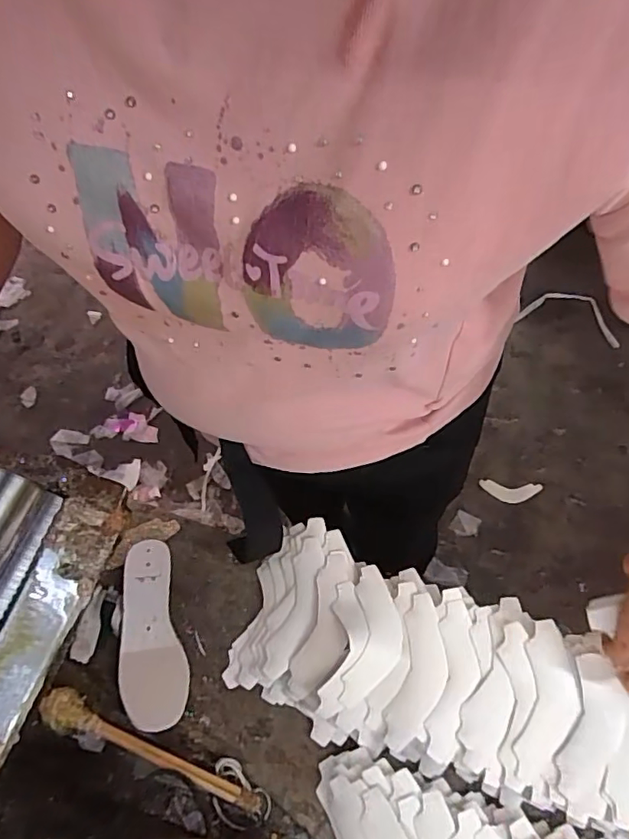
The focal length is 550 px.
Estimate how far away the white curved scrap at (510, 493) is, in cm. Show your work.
Edge pixels: (478, 484), (542, 489)
Physical size parallel to the image plane: about 14.7 cm
Apparent size = sqrt((542 - 478)^2 + (489 - 484)^2) = 64 px
Distance = focal length * physical size / apparent size = 550 * 14.7 / 64 = 126.3 cm
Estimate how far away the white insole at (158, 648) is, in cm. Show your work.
Edge pixels: (154, 540), (153, 733)
Physical size parallel to the image plane: about 16.8 cm
Apparent size = sqrt((154 - 153)^2 + (733 - 540)^2) = 193 px
Distance = focal length * physical size / apparent size = 550 * 16.8 / 193 = 47.9 cm
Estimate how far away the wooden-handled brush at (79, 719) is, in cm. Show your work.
Edge pixels: (41, 698), (266, 811)
Physical size parallel to the image plane: about 19.6 cm
Apparent size = sqrt((266 - 41)^2 + (811 - 698)^2) = 252 px
Distance = focal length * physical size / apparent size = 550 * 19.6 / 252 = 42.8 cm
